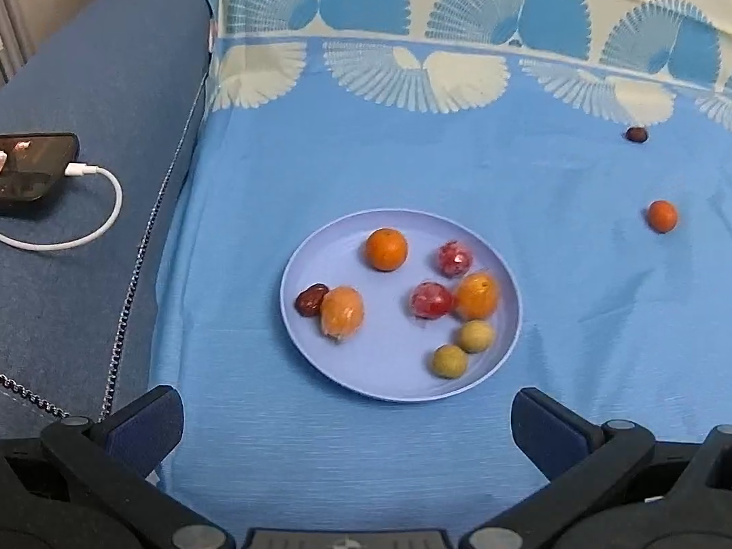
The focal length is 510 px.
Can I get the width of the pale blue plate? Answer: 20cm.
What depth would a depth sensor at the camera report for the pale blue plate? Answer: 39cm.
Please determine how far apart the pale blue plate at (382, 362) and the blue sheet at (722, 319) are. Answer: 36cm.
